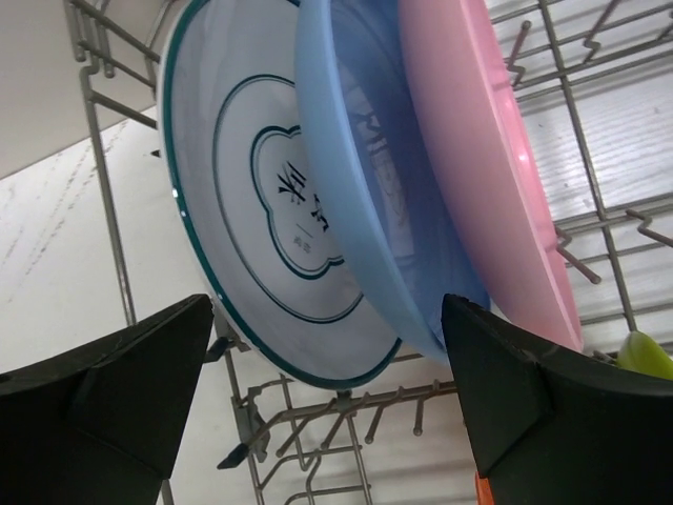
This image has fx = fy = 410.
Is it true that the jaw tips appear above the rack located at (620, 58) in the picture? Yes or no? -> No
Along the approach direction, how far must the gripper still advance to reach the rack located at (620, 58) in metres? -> About 0.204 m
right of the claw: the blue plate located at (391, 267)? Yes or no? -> Yes
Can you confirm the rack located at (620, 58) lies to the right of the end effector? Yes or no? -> Yes
